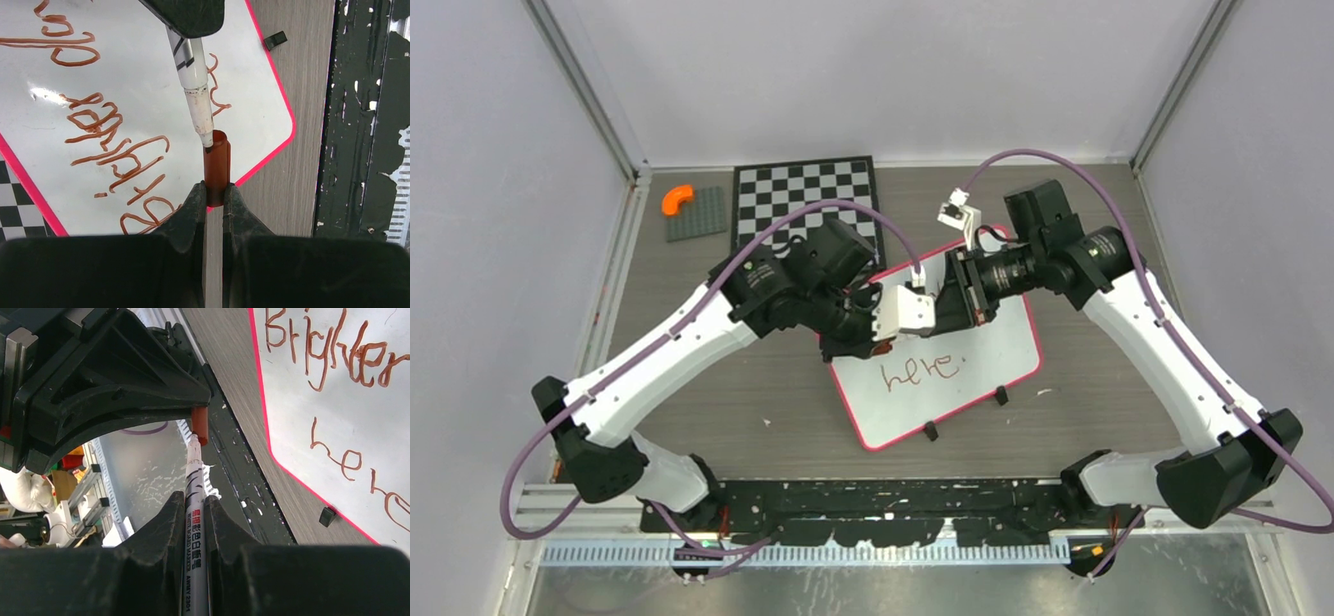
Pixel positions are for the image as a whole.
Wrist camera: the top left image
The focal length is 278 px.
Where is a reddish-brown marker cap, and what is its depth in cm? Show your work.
Pixel: (216, 168)
Edge pixels: (204, 168), (230, 168)
Size in pixels = 230 − 204 = 26 px
True size ≈ 1.2 cm
Distance from the camera = focal length × true size / size in pixels = 278 × 1.2 / 26 = 12.8 cm
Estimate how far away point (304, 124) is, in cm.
37.1
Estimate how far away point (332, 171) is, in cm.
38.4
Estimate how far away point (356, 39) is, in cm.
33.9
